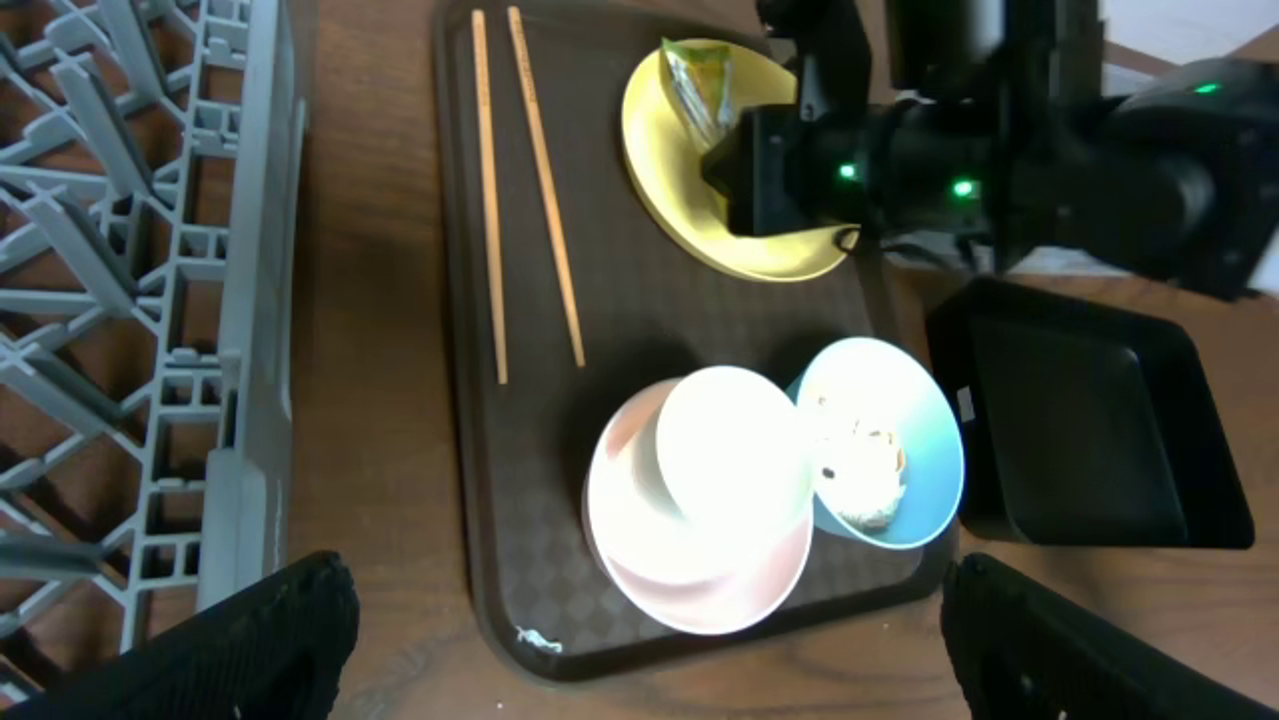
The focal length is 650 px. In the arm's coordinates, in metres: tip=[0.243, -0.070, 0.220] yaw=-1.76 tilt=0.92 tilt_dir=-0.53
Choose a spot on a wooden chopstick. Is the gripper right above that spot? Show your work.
Wooden chopstick: pixel (556, 241)
Spot straight below the gripper: (434, 612)
Offset right in the picture ≈ 0.041 m
Offset up in the picture ≈ 0.198 m
Picture right, in the arm's axes = (cos(yaw), sin(yaw)) = (cos(-1.76), sin(-1.76)) = (-0.188, -0.982)
Picture up, in the arm's axes = (-sin(yaw), cos(yaw)) = (0.982, -0.188)
Move = offset right × picture right + offset up × picture up = 0.041 × (-0.188, -0.982) + 0.198 × (0.982, -0.188) = (0.187, -0.077) m
Goal = tip + move = (0.243, -0.070) + (0.187, -0.077) = (0.430, -0.147) m
Distance to move = √(0.187² + (-0.077)²) = 0.202 m
Lined up (within 0.02 m)? 0.202 ≥ 0.02, so no
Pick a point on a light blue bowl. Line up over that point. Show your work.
Light blue bowl: pixel (864, 369)
Spot straight below the gripper: (434, 612)
Offset right in the picture ≈ 0.239 m
Offset up in the picture ≈ 0.147 m
Picture right, in the arm's axes = (cos(yaw), sin(yaw)) = (cos(-1.76), sin(-1.76)) = (-0.188, -0.982)
Picture up, in the arm's axes = (-sin(yaw), cos(yaw)) = (0.982, -0.188)
Move = offset right × picture right + offset up × picture up = 0.239 × (-0.188, -0.982) + 0.147 × (0.982, -0.188) = (0.099, -0.262) m
Goal = tip + move = (0.243, -0.070) + (0.099, -0.262) = (0.342, -0.332) m
Distance to move = √(0.099² + (-0.262)²) = 0.280 m
Lined up before moving (within 0.02 m)? 0.280 ≥ 0.02, so no
